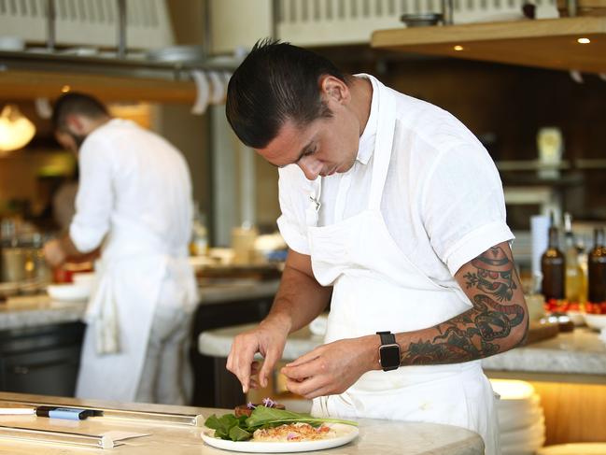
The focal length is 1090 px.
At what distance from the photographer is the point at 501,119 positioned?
8.90 m

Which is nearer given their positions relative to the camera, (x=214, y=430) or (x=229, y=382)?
(x=214, y=430)

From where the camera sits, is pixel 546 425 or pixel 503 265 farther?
pixel 546 425

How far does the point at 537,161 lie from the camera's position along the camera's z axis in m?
8.69

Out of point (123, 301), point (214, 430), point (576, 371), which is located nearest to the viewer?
point (214, 430)

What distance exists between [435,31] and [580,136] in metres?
5.48

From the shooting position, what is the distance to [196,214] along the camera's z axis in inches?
299

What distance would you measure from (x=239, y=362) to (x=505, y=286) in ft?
1.98

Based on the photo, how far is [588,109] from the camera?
859 cm

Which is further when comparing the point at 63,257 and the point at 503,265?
the point at 63,257

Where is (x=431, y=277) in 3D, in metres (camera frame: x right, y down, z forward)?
(0.29, 0.11, 2.43)

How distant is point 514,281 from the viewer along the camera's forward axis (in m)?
2.28

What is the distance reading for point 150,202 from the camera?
5012mm

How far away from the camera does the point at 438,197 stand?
2279 millimetres

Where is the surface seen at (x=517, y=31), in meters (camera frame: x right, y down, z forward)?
(0.65, -0.59, 3.29)

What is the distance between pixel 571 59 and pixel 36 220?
768cm

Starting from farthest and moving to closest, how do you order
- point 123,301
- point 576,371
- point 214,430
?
point 123,301 > point 576,371 > point 214,430

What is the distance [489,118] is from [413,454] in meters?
7.18

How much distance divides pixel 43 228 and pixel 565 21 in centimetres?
784

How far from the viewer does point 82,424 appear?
2.38 metres

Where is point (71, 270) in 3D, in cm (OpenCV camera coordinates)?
(-121, 22, 570)

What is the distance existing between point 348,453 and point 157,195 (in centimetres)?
313

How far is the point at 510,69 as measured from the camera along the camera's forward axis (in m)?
8.87
